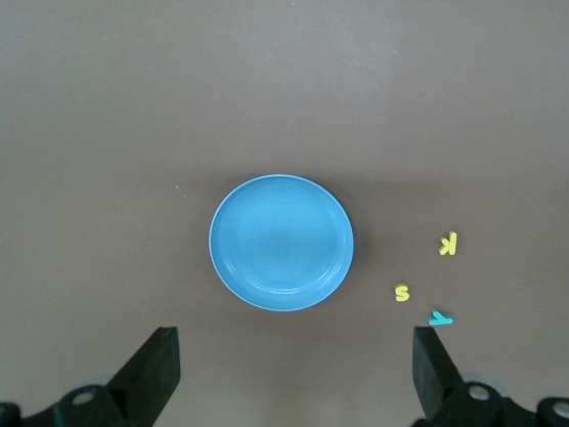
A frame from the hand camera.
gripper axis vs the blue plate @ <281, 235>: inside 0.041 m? no
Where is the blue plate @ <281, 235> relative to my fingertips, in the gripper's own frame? left 0.048 m; down 0.042 m; forward 0.394 m
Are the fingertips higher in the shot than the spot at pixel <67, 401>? yes
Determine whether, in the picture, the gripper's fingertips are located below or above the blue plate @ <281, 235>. below
